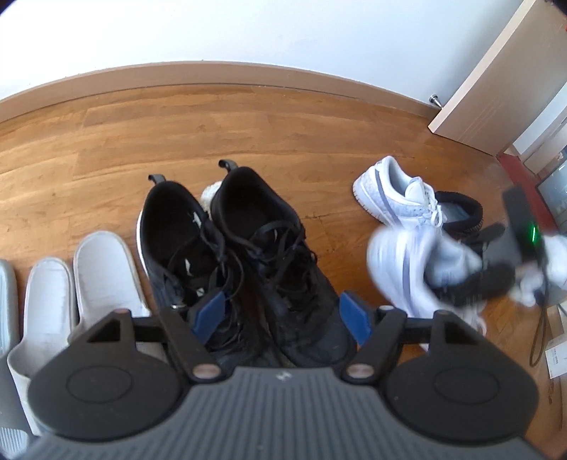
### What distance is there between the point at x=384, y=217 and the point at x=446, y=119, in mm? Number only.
654

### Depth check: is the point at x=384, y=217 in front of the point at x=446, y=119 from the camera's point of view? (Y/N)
Y.

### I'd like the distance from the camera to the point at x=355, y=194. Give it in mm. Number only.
461

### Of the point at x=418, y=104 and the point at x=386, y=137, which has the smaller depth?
point at x=386, y=137

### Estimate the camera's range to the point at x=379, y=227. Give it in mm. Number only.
447

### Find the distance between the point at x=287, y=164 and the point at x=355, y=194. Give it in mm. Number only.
133

